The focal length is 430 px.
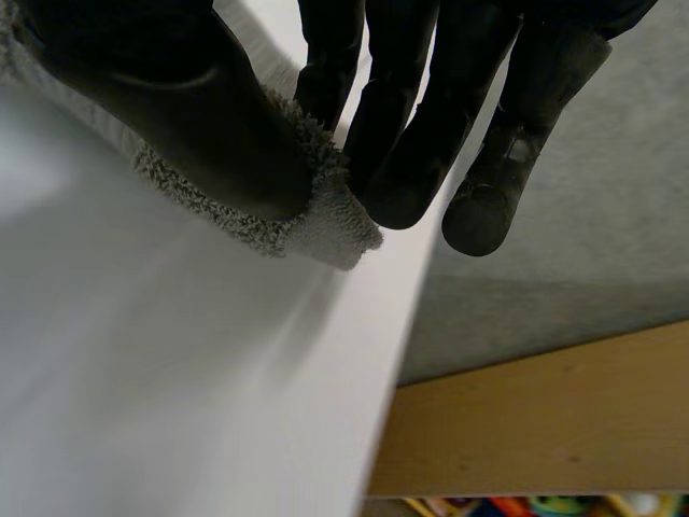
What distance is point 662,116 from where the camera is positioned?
62.4cm

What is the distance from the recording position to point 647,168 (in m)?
0.675

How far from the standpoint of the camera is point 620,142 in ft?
2.183

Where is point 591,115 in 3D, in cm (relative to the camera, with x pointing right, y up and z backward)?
(39.2, 21.8, -65.7)

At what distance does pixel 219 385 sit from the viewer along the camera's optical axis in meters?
0.210

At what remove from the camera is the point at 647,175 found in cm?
68.0

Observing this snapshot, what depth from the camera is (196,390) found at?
200mm

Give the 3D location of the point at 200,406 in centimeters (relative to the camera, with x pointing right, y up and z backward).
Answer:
(-6.6, -7.2, -20.1)

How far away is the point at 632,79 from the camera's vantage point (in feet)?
1.994

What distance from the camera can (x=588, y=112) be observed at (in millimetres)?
655

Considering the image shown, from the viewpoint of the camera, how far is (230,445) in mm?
212

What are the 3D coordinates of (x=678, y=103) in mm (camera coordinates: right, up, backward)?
(488, 218, -607)
